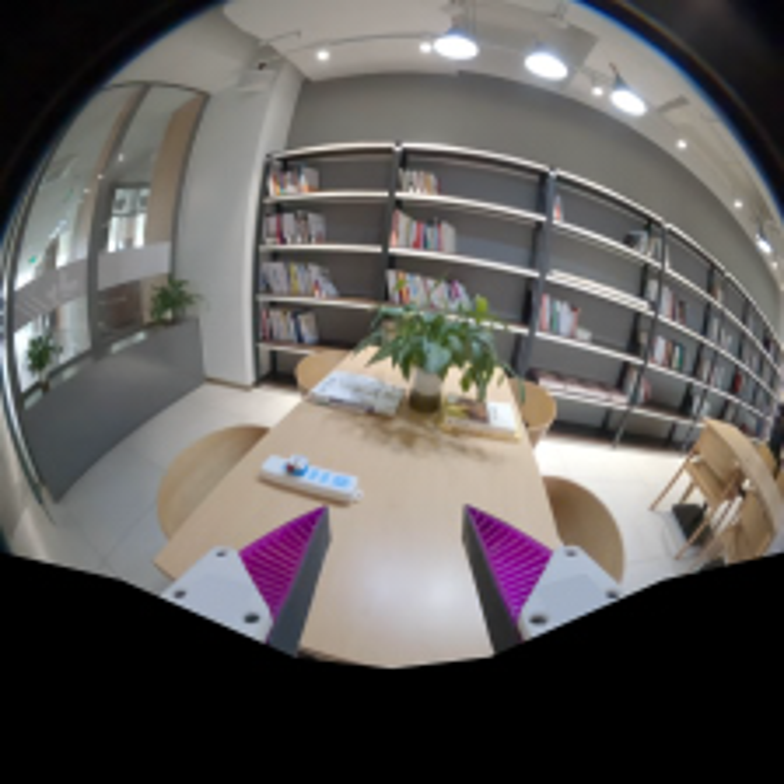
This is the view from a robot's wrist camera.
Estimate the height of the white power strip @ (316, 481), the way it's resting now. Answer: 3.6 cm
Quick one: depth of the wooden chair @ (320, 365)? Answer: 133.5 cm
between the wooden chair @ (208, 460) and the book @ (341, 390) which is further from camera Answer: the book
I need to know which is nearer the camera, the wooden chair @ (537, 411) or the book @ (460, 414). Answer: the book
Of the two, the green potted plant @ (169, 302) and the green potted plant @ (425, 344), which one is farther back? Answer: the green potted plant @ (169, 302)
